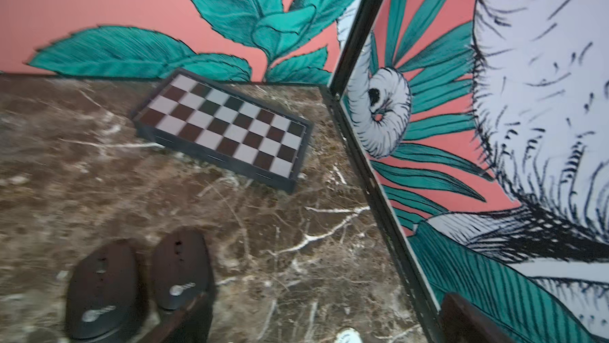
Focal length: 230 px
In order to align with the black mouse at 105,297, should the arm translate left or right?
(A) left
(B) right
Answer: (A) left
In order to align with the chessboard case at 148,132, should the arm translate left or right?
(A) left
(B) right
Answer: (A) left
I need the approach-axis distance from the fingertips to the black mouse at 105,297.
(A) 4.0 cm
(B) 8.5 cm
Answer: (B) 8.5 cm
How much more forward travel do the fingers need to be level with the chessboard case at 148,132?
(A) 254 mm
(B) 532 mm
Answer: (A) 254 mm
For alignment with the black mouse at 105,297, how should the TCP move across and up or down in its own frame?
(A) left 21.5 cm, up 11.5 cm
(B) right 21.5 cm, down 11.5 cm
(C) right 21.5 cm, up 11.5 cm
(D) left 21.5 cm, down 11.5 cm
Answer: (D) left 21.5 cm, down 11.5 cm
